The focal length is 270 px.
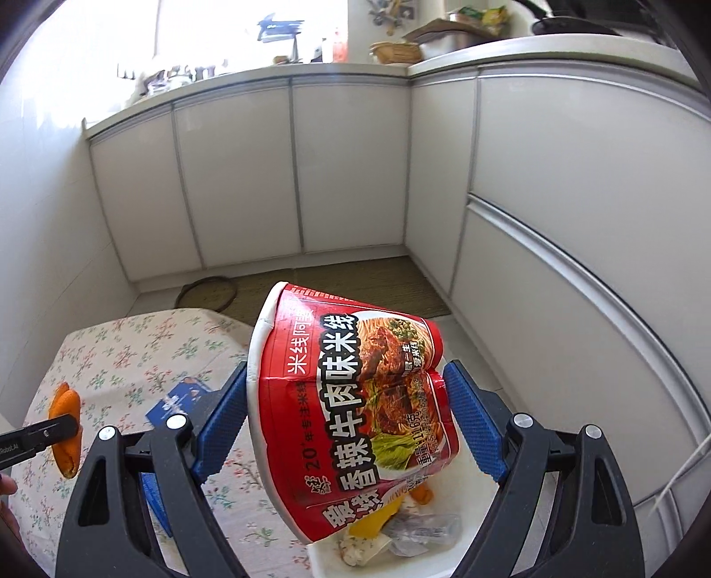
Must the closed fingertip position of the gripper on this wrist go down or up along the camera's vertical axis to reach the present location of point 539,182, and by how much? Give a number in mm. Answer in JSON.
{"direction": "up", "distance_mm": 229}

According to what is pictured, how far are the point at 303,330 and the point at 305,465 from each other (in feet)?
0.188

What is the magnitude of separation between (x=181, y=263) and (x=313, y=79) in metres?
0.821

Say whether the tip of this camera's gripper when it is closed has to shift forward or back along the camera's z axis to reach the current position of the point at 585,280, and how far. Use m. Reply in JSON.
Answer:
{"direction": "forward", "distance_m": 0.173}

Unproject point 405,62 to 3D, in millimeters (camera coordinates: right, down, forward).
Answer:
(192, -810, 693)

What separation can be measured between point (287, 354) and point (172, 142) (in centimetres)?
94.4

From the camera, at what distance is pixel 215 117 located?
0.657 metres

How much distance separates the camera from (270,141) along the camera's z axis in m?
0.753

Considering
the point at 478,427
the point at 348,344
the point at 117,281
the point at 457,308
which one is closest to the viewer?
the point at 478,427

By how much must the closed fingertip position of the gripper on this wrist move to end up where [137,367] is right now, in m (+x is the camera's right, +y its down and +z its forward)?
(-0.357, 0.086, 0.215)

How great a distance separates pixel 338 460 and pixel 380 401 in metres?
0.030

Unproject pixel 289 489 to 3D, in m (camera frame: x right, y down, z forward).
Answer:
(-0.025, 0.079, 0.088)

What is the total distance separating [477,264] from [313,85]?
71.9 centimetres

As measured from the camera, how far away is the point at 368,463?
9.6 cm

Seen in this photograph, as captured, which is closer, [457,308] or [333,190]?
[457,308]

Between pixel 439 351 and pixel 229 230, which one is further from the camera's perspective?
pixel 229 230

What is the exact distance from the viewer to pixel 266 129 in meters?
0.727

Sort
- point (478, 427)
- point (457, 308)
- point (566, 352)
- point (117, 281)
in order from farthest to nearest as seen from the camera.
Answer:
point (117, 281) → point (457, 308) → point (566, 352) → point (478, 427)

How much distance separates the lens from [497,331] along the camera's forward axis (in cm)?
55.6

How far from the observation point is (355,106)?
737 mm

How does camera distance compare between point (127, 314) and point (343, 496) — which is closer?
point (343, 496)

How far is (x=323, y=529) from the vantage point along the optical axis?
3.59 inches

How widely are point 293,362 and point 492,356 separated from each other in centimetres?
63.1

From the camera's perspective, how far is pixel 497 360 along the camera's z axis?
0.559 metres

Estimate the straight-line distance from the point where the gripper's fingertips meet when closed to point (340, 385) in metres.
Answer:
0.027

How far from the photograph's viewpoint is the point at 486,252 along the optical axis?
562mm

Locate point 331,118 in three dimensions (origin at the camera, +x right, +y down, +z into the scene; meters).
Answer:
(-0.061, -0.562, 0.748)
